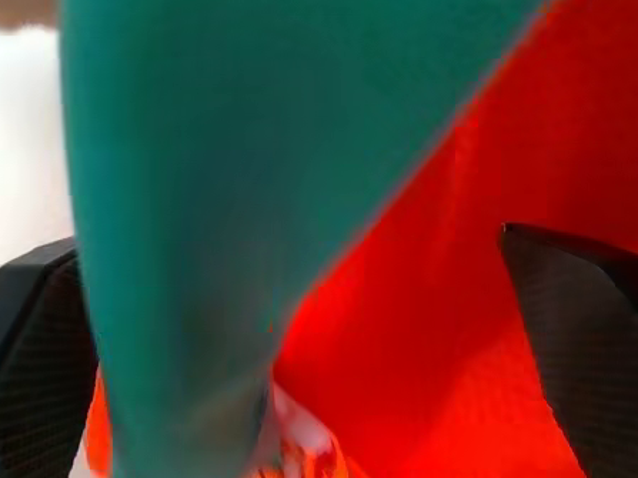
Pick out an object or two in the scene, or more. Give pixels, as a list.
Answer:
- teal strap (246, 163)

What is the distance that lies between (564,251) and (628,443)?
0.025 m

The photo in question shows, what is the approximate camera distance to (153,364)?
72 millimetres

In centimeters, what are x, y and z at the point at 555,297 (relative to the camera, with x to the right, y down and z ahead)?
(3.5, 0.9, 8.6)

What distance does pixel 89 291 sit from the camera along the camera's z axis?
0.232ft

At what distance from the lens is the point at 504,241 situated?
0.093 meters

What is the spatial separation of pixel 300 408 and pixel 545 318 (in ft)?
0.198

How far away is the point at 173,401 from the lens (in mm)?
77

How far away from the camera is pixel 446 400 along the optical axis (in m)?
0.115

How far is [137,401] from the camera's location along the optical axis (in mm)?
76

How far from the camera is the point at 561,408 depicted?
91mm

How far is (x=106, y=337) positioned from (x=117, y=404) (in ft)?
0.036

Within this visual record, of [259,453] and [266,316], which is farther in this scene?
[259,453]

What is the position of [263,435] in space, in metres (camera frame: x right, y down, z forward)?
(-0.011, 0.040, 0.115)

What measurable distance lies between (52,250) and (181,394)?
0.027 metres

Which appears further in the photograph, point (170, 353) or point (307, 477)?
point (307, 477)

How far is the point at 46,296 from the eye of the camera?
2.60 inches
